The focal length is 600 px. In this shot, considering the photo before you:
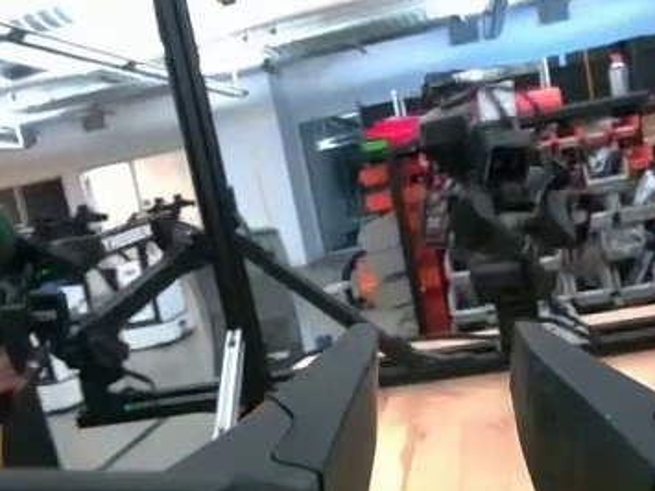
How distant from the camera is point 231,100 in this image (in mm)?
5681

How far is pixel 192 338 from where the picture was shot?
5497mm

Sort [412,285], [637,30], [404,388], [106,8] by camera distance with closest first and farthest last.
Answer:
[404,388] < [412,285] < [106,8] < [637,30]

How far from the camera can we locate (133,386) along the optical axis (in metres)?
0.930

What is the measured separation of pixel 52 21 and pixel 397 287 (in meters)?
3.420

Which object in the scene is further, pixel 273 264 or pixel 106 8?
pixel 106 8

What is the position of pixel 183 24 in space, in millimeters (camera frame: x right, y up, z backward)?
(-182, 283, -785)

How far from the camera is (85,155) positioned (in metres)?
5.403

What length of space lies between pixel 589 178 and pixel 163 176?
3.964m

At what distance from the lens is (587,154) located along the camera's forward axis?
2.223 metres

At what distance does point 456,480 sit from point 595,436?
0.490 meters

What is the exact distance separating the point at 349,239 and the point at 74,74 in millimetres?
2786

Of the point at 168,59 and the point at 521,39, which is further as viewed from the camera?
the point at 521,39

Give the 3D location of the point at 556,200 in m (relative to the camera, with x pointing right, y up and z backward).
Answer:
(0.225, 0.044, -0.569)

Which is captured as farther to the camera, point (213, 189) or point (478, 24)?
point (478, 24)

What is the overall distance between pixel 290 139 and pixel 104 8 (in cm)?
185.1

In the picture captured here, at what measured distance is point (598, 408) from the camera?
0.068 metres

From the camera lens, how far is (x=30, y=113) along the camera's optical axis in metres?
5.374

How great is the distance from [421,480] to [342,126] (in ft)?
17.094

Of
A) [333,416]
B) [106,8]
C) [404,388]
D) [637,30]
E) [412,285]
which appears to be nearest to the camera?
[333,416]

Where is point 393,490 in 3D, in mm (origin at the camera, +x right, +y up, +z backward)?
(60, -216, -523)

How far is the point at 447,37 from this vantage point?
17.698 feet

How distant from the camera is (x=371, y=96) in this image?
553.3cm
